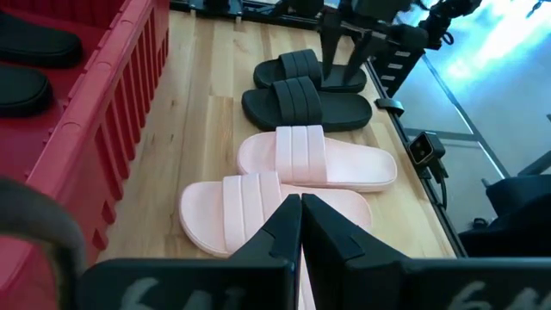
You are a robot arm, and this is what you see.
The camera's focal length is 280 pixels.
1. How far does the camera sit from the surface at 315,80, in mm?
528 millimetres
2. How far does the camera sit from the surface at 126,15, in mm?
255 millimetres
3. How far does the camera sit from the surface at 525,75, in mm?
3111 millimetres
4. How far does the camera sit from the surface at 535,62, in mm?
3395 millimetres
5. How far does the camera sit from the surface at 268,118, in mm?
468 millimetres
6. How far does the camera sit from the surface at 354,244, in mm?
65 millimetres
